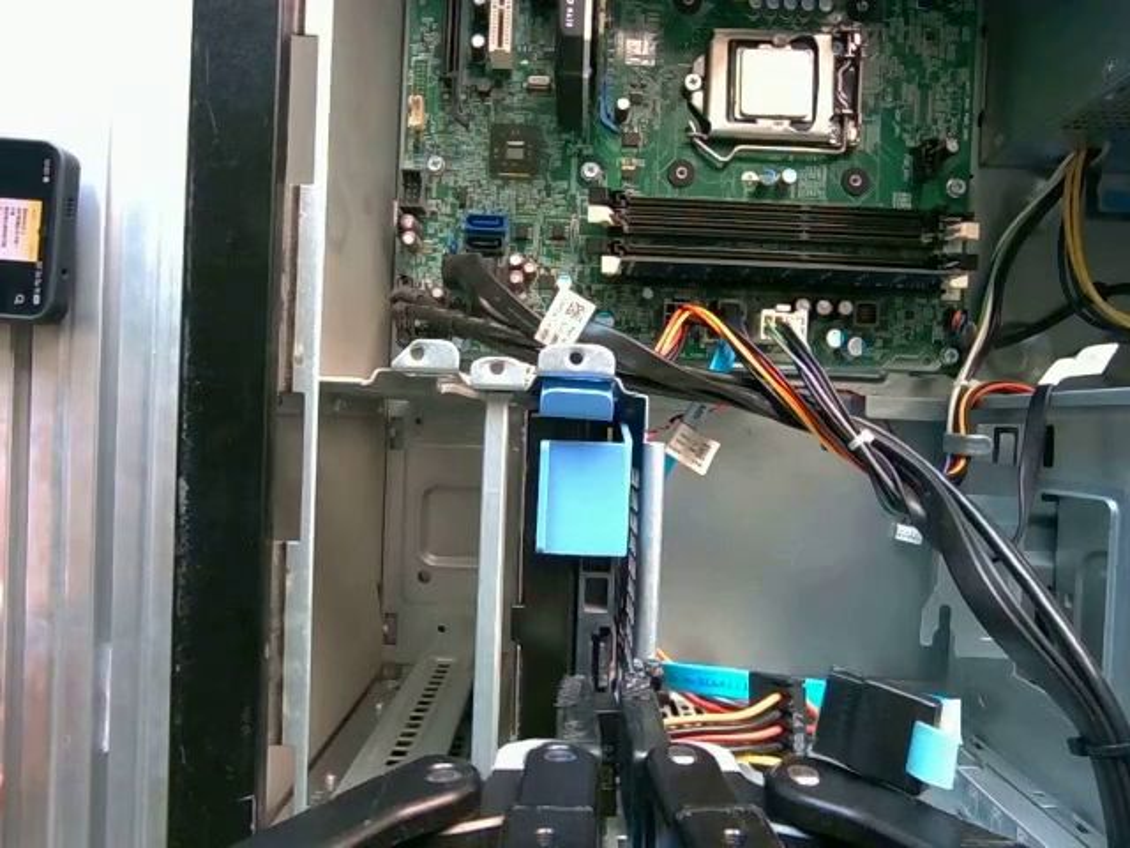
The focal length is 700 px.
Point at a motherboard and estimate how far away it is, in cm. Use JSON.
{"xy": [760, 159], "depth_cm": 29.6}
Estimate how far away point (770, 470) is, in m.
0.32
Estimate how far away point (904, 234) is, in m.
0.29
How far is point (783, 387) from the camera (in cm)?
24.7
